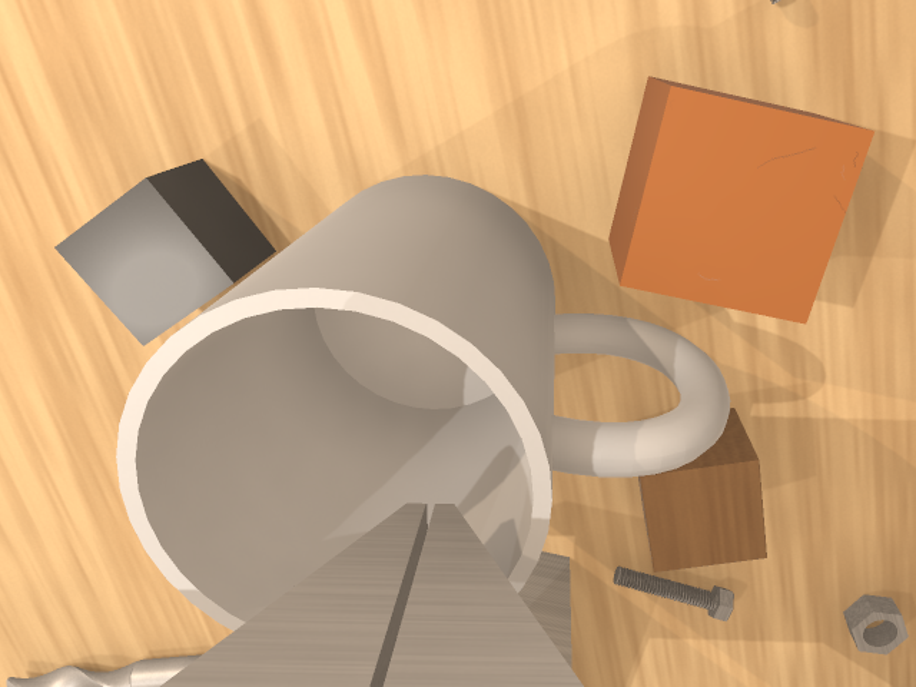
Operator: To get the tool pointing straight at the nut located at (879, 634), which way do I go and by how much?
Robot: right 0.130m, down 0.101m
Operator: In the image seen by the wrist camera, must the arm shift upward or downward to aim at the cube located at (166, 248)?
Robot: up
Operator: Should the end effector go left or right so it's aligned with the bolt located at (679, 591)?
Robot: right
Operator: The gripper should point straight at the block located at (733, 199). How far must it move in each in-plane direction?
Robot: right 0.060m, up 0.048m
